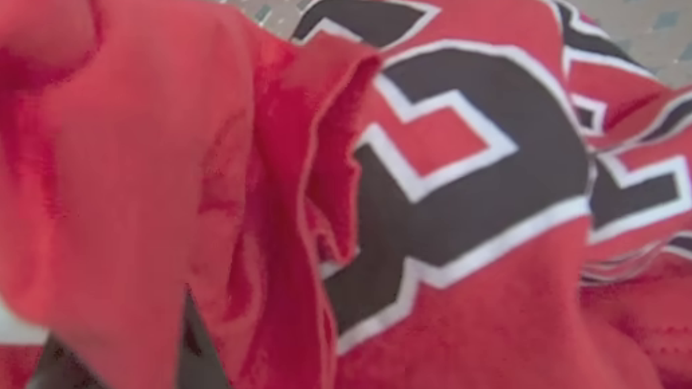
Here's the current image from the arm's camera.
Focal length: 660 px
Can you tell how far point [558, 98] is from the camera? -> 127 mm
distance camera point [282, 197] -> 113 mm
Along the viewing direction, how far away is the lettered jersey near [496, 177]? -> 116 mm
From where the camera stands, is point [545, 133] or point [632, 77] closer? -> point [545, 133]
